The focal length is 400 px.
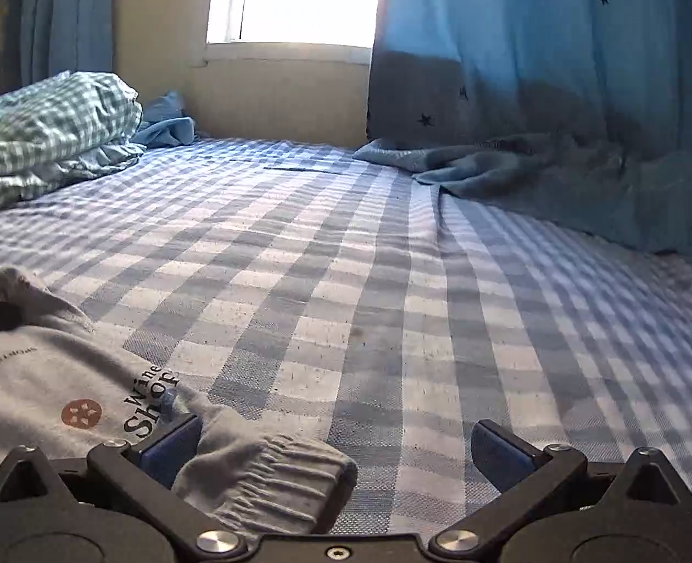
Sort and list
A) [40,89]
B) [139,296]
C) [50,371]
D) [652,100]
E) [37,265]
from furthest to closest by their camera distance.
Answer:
1. [652,100]
2. [40,89]
3. [37,265]
4. [139,296]
5. [50,371]

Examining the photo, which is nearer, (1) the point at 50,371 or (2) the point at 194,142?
(1) the point at 50,371

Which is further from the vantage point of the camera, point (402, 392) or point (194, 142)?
point (194, 142)

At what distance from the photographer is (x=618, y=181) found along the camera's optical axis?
0.752 m

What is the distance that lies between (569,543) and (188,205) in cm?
49.0

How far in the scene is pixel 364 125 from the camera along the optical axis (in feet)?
3.297

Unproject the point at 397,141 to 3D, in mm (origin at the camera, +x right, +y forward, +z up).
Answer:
(125, 954, 342)

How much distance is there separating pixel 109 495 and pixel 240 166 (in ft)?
2.301

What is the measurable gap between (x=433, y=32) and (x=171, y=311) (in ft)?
3.251

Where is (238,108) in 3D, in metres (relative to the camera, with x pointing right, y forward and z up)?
(-0.290, 1.032, 0.481)

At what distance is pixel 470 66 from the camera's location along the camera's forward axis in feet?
2.971

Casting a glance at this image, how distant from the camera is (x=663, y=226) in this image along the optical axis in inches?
24.79

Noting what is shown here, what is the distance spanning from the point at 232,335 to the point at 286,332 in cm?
3.2

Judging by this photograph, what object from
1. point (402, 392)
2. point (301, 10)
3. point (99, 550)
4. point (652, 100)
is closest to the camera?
point (99, 550)

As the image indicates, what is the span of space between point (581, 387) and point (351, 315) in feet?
0.508

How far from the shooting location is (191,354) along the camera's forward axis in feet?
0.679

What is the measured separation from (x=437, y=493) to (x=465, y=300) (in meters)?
0.182

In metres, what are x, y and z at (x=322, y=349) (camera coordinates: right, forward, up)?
(-0.013, 0.227, -0.038)

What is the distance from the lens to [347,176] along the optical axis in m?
0.688

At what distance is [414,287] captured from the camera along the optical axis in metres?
0.313

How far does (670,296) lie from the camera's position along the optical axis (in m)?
0.401

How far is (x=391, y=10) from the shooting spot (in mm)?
848

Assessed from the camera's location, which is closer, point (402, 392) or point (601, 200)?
point (402, 392)
